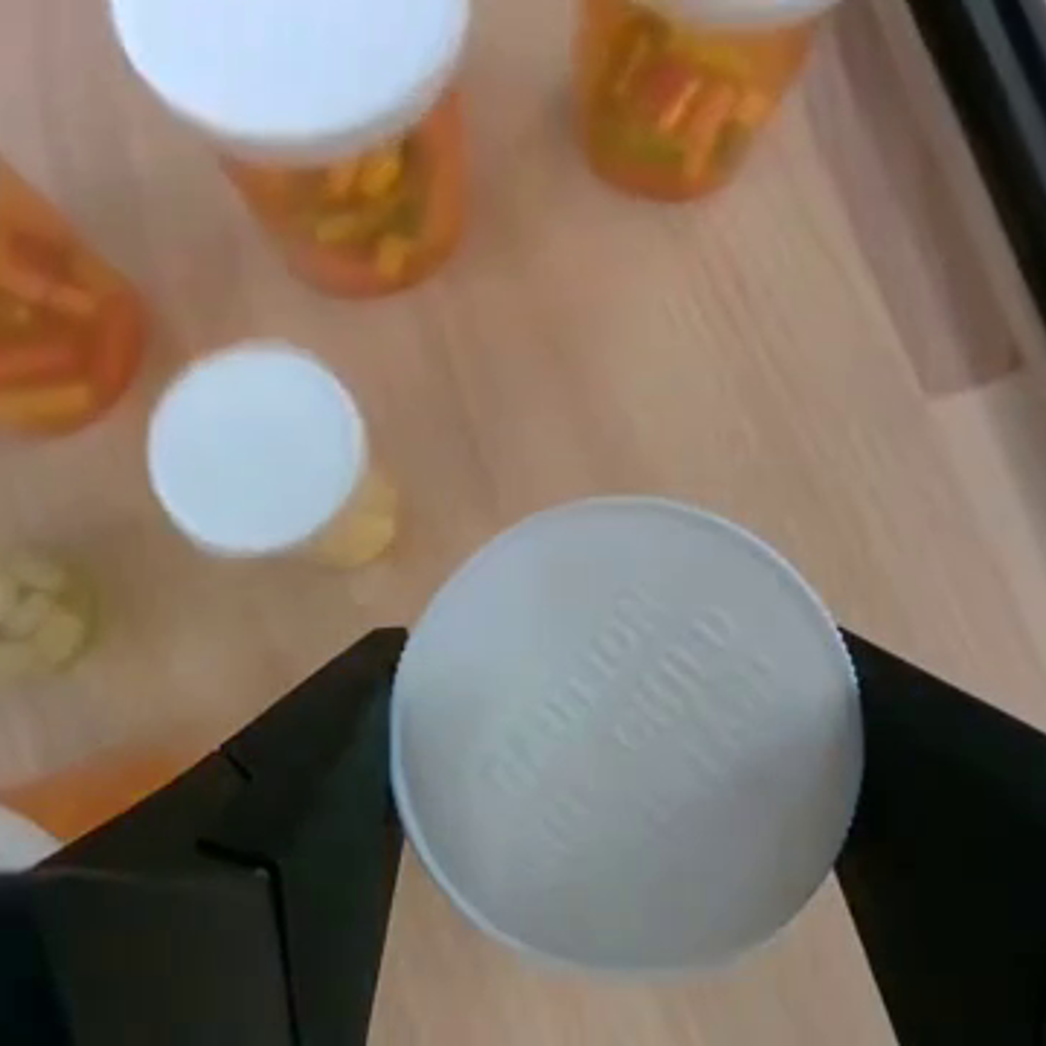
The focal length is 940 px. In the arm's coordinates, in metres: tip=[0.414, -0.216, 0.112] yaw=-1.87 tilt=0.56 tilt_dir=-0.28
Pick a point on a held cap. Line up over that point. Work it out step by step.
Held cap: pixel (629, 736)
Spot straight below the gripper: (635, 680)
Offset right in the image: about -0.002 m
Offset up in the image: about -0.006 m
Image right, in the arm's axes = (cos(yaw), sin(yaw)) = (cos(-1.87), sin(-1.87)) = (-0.295, -0.956)
Image up, in the arm's axes = (-sin(yaw), cos(yaw)) = (0.956, -0.295)
Move = offset right * image right + offset up * image up = -0.002 * (-0.295, -0.956) + (-0.006) * (0.956, -0.295) = (-0.005, 0.004) m
Target = tip + move = (0.414, -0.216) + (-0.005, 0.004) = (0.409, -0.212) m
Length of the move = sqrt((-0.005)^2 + 0.004^2) = 0.006 m
Lined up already (within 0.02 m)? 0.006 < 0.02, so yes
